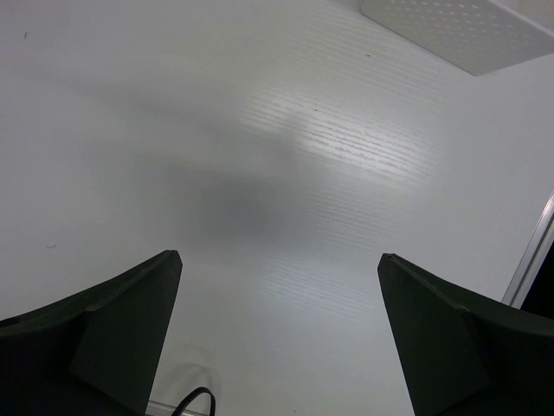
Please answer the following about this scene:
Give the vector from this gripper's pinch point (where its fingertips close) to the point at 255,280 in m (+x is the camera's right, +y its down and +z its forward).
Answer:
(-0.024, 0.045, 0.186)

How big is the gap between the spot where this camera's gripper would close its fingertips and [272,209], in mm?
172

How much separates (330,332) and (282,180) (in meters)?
0.162

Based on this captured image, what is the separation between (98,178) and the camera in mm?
314

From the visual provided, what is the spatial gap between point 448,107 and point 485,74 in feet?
0.131

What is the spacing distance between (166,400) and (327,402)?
17.5 centimetres

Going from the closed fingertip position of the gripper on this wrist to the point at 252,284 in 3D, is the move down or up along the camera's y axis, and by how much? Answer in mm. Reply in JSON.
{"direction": "down", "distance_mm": 50}

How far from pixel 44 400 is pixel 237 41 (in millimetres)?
287

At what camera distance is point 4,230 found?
326 millimetres

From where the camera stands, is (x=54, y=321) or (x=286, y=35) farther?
(x=286, y=35)

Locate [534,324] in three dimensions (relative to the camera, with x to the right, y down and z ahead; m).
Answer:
(0.053, 0.024, 0.071)

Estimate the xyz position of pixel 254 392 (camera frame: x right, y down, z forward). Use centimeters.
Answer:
(-3.0, 19.3, 36.3)

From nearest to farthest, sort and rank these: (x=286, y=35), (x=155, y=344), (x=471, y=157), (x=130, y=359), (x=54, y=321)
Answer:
(x=54, y=321) < (x=130, y=359) < (x=155, y=344) < (x=286, y=35) < (x=471, y=157)

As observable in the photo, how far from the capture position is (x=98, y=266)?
0.333 metres

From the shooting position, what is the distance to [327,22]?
0.284 metres

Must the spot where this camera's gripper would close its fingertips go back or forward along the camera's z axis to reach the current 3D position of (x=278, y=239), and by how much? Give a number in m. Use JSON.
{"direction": "forward", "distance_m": 0.176}

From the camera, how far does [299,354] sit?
1.155 ft

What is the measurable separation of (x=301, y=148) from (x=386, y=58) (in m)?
0.105

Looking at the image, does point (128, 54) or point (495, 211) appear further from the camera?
point (495, 211)

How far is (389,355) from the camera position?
1.154ft

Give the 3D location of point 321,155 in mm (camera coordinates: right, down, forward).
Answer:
(35, -51, 308)

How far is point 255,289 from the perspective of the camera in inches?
13.25

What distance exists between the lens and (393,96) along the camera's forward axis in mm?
296

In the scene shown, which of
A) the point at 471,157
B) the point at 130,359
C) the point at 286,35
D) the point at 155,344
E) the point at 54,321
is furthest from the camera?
the point at 471,157

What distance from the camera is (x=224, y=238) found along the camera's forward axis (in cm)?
32.5

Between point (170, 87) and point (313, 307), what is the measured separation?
0.804ft

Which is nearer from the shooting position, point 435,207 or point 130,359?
point 130,359
